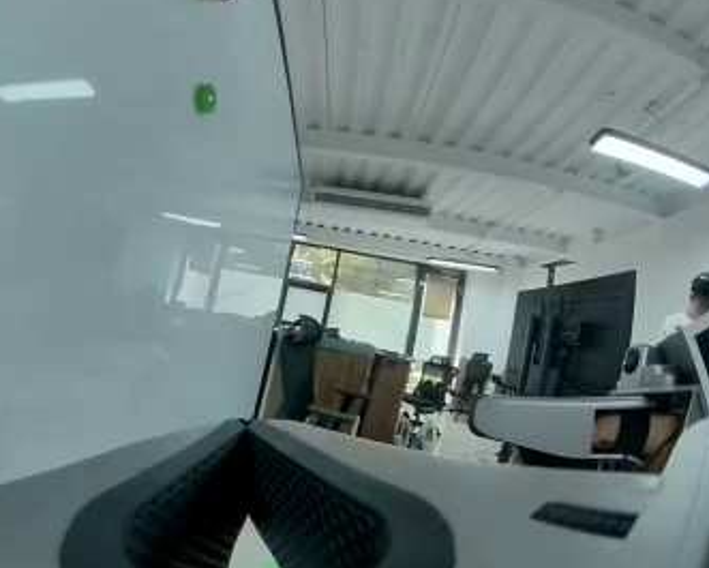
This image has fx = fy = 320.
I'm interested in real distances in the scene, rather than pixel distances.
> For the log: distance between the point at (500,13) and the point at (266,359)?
Somewhere around 2064 millimeters.
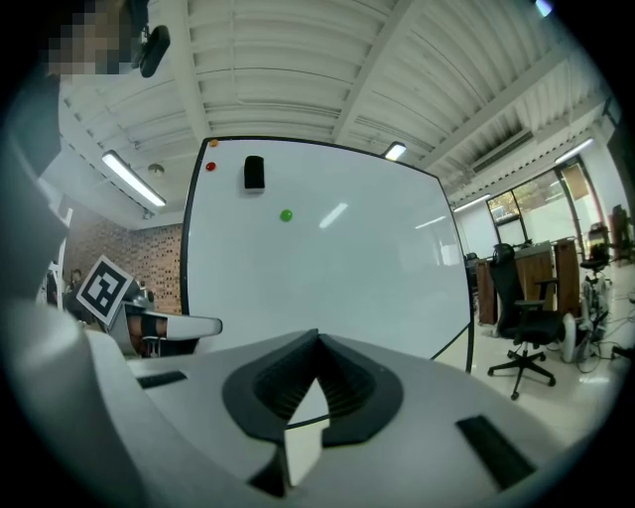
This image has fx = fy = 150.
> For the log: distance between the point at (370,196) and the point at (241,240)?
Somewhere around 430 millimeters.
